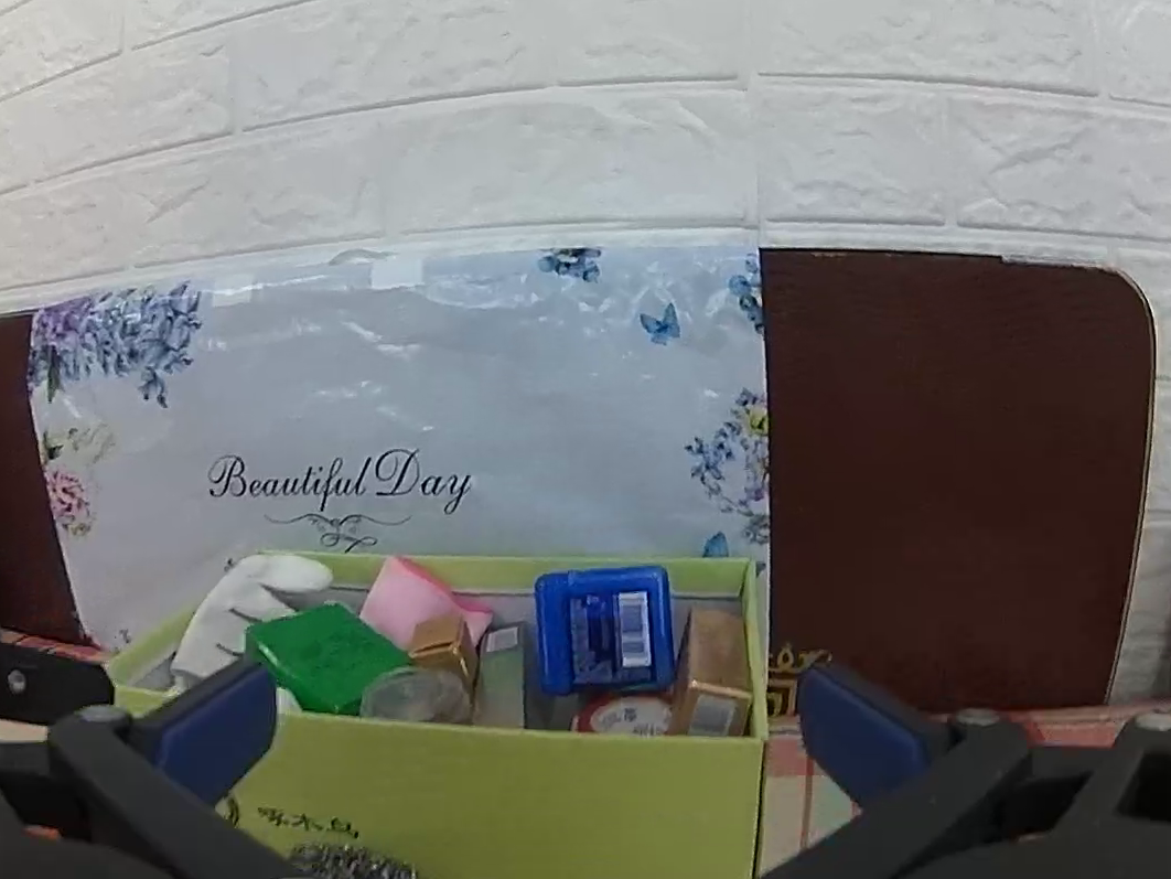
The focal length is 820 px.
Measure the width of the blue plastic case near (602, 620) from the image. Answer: 2.3 inches, roughly.
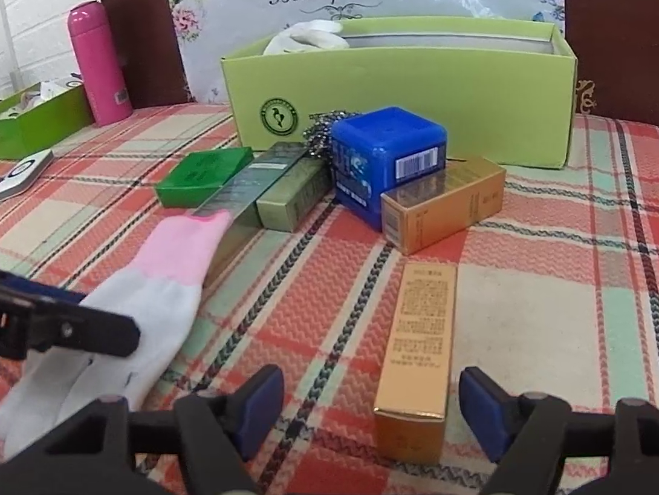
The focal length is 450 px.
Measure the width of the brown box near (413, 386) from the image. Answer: 0.9 inches, roughly.
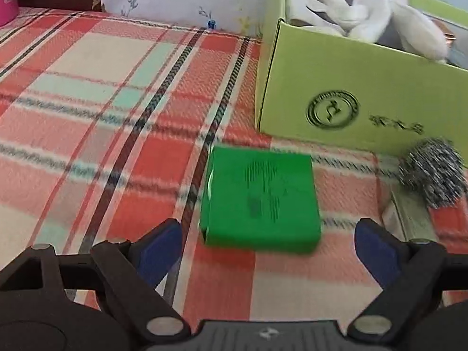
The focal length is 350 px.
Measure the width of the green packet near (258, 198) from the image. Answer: 2.5 inches, roughly.
